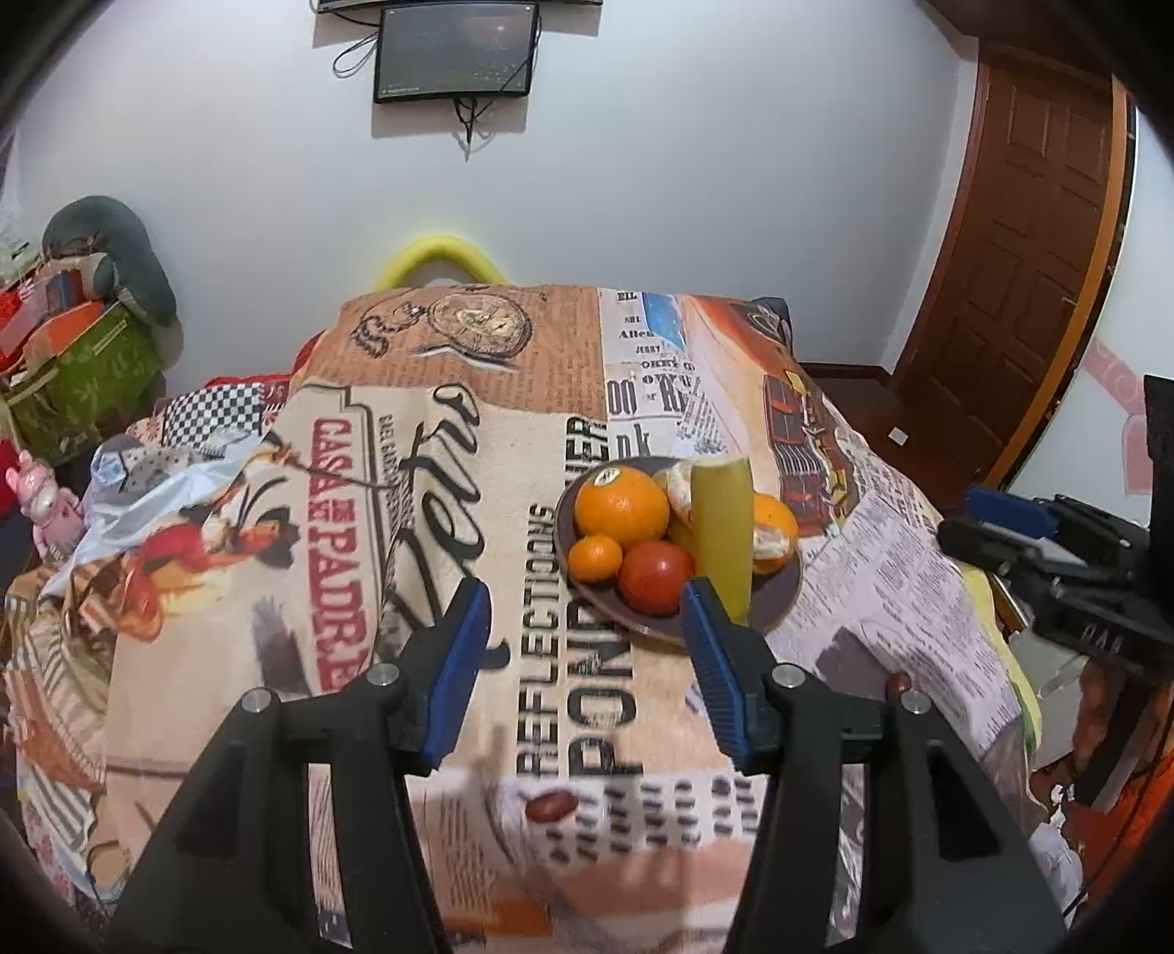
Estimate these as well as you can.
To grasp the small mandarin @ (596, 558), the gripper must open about 34 millimetres.
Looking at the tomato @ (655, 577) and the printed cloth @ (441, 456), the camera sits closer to the tomato.
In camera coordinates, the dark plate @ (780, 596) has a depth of 298 millimetres.
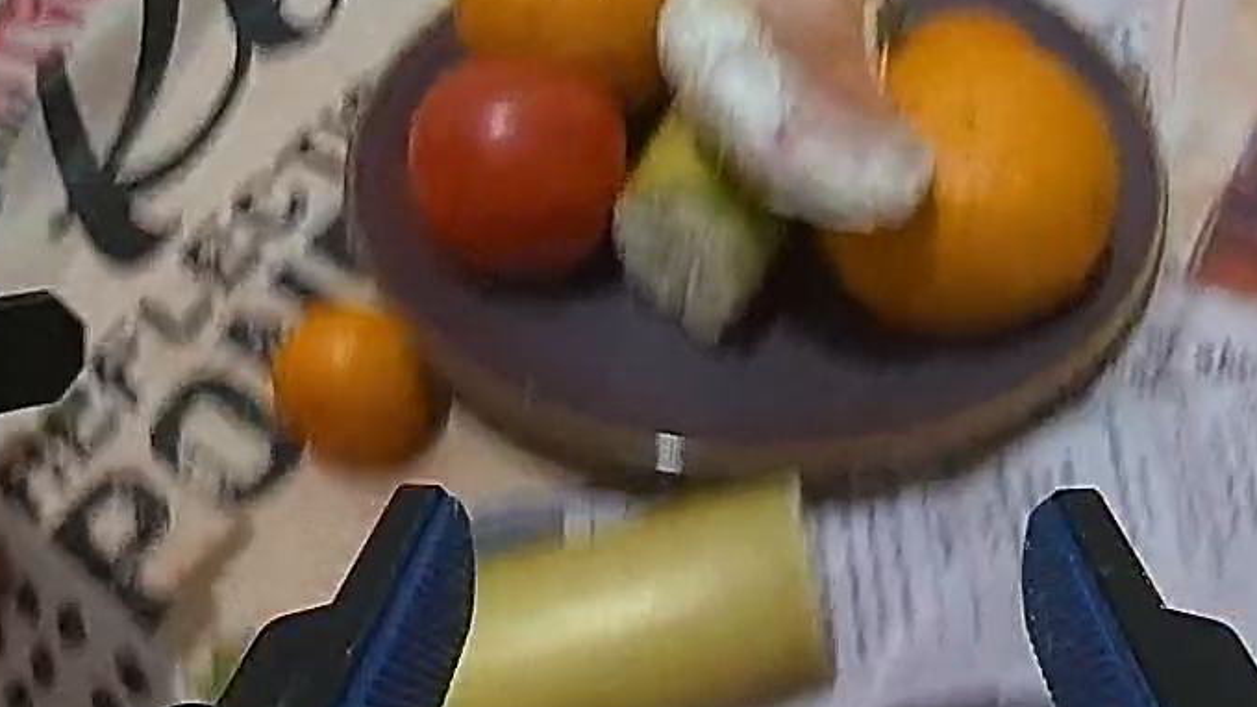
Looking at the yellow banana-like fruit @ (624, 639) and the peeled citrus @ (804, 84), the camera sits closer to the yellow banana-like fruit.
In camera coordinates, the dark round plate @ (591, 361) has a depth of 235 millimetres.
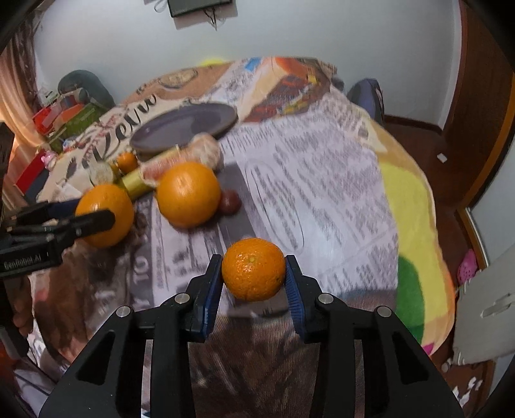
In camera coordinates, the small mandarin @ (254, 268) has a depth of 98 millimetres.
